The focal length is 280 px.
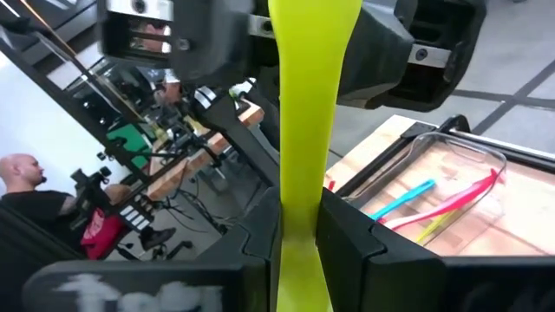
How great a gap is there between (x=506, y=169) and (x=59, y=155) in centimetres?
261.3

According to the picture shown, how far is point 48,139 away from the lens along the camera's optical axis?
81.28 inches

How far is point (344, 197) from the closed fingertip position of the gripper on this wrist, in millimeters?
594

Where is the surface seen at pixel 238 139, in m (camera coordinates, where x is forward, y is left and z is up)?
(0.528, 0.070, 0.026)

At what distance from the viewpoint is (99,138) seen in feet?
5.094

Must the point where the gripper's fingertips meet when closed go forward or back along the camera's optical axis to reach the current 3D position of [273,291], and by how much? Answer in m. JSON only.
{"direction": "back", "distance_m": 0.037}

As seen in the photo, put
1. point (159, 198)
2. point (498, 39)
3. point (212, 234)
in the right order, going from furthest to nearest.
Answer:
point (498, 39) > point (212, 234) > point (159, 198)

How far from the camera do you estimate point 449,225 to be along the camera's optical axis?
498 mm

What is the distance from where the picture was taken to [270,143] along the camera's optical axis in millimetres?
2018

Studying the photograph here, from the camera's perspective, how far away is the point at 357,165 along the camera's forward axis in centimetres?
75.2

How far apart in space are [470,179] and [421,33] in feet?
1.668

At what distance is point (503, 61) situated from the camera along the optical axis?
6.693 feet

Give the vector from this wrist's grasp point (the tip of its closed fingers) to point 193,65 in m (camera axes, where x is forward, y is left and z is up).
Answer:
(0.023, 0.049, 0.060)

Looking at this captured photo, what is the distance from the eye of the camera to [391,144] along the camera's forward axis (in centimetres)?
71.5

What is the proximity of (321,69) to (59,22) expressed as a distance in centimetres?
459.9

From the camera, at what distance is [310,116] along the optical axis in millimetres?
77

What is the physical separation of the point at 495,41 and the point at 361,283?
9.774 ft

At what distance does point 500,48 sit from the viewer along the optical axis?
7.116 ft

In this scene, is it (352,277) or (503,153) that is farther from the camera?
(503,153)

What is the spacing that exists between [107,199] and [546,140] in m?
2.356

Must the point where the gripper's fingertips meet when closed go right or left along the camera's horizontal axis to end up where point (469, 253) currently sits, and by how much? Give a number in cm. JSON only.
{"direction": "right", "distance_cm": 30.1}

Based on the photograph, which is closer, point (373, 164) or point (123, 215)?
point (373, 164)

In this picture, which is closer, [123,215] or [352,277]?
[352,277]

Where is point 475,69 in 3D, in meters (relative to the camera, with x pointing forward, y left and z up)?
(2.136, -1.528, 0.638)

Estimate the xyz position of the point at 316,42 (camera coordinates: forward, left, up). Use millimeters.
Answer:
(69, -10, 27)

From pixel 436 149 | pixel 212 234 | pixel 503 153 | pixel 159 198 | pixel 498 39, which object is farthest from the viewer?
pixel 498 39
